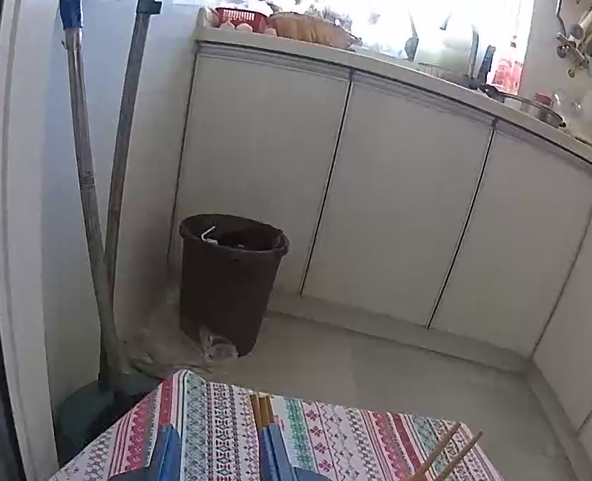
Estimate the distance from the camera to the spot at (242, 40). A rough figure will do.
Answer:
107 cm
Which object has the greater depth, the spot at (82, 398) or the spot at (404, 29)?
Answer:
the spot at (404, 29)
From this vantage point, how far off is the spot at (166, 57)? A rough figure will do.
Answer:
90 cm
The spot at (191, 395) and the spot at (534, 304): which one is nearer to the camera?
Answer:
the spot at (191, 395)
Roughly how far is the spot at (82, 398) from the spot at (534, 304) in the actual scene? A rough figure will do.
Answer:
128 cm
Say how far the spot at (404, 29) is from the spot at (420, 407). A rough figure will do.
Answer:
136 cm
